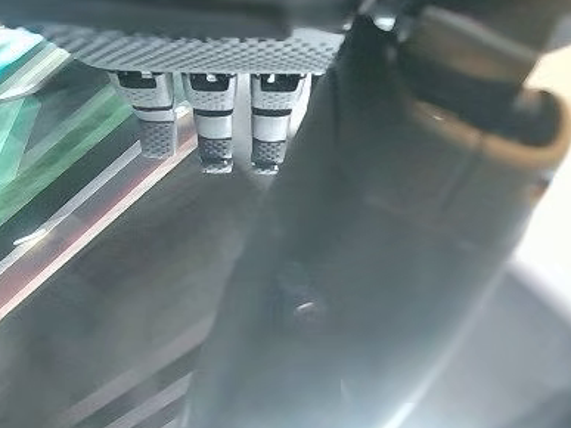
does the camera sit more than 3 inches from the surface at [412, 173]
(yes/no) no
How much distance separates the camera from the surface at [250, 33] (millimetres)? 63 millimetres
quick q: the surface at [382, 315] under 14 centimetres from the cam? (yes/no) yes
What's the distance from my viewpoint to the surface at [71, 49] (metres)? 0.072 metres
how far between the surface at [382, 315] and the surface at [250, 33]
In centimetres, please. 4.4 centimetres
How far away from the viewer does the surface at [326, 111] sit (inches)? 2.4 inches
